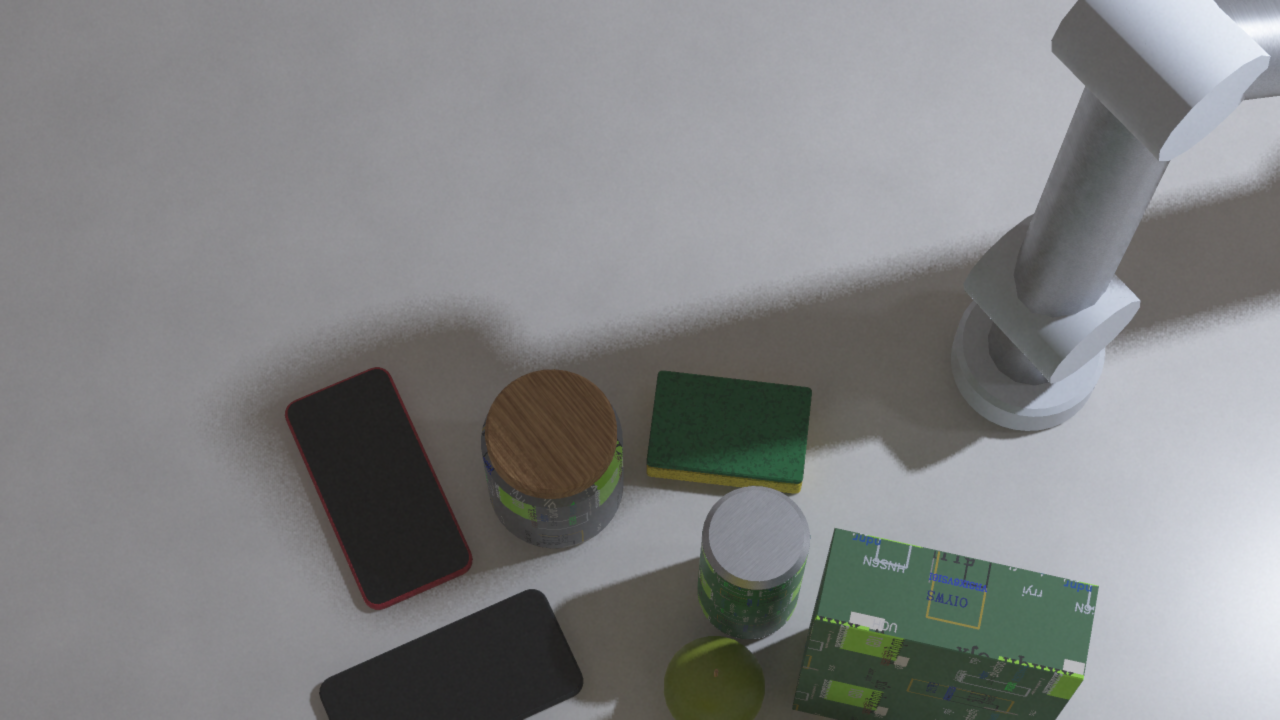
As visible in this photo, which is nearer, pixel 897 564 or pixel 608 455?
pixel 897 564

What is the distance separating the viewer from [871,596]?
133.9 cm

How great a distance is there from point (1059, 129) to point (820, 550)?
35.9 cm

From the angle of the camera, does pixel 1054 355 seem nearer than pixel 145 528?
Yes

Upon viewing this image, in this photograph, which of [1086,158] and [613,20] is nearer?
[1086,158]

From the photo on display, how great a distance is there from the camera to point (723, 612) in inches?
59.21

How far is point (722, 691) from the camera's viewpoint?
4.842ft

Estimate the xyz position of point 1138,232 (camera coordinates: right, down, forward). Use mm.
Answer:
(347, -89, 1658)

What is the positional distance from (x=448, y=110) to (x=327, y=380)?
220 mm

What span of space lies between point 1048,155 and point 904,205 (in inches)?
4.35

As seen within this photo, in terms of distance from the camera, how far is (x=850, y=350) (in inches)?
63.93

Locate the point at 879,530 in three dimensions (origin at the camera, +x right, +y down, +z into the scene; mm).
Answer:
(159, 113, 1576)

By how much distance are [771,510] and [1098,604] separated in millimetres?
253

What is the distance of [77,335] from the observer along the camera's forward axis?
1.63 metres

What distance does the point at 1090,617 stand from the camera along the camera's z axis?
52.55 inches

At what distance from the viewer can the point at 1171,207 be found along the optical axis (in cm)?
166.5

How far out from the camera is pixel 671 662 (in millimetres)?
1500
